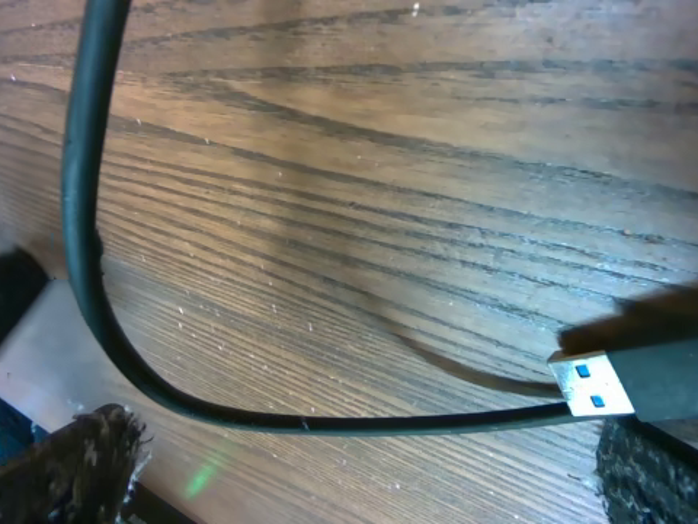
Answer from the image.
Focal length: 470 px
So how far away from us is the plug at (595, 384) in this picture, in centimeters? 8.7cm.
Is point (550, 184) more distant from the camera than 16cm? No.
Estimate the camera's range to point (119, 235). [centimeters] 16.7cm.
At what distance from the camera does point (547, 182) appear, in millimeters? 73mm.
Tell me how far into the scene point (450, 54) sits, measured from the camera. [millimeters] 71mm.
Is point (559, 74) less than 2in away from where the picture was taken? No.
